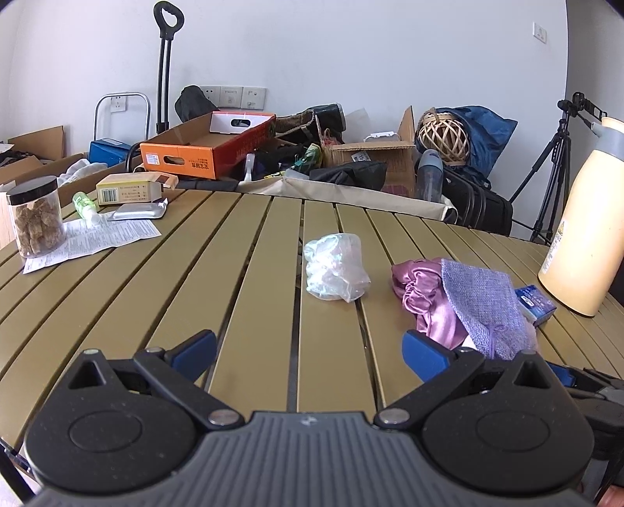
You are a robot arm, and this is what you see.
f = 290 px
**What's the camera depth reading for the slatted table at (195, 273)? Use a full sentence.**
Relative to the camera, the slatted table at (195, 273) sits at a depth of 29.9 cm.

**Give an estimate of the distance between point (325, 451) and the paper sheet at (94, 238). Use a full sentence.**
Measured point to point, point (325, 451) and the paper sheet at (94, 238) are 42.0 cm apart.

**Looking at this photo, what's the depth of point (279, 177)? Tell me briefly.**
The camera depth at point (279, 177) is 59.8 cm.

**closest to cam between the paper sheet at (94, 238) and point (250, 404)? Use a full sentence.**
The paper sheet at (94, 238) and point (250, 404) differ in depth, and the closer of them is point (250, 404).

